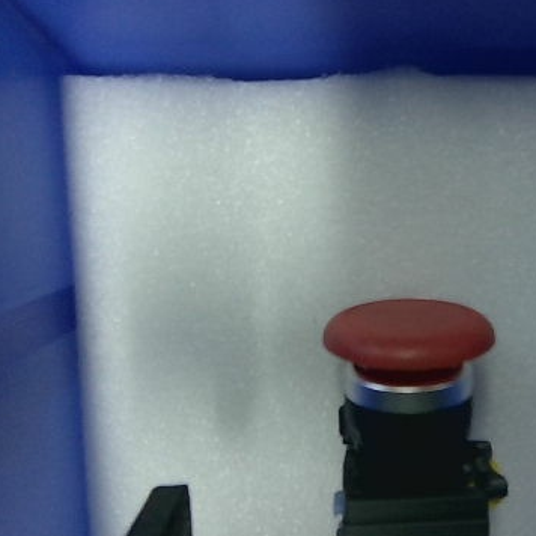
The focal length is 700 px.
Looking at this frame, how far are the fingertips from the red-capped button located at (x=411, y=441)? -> 0.017m
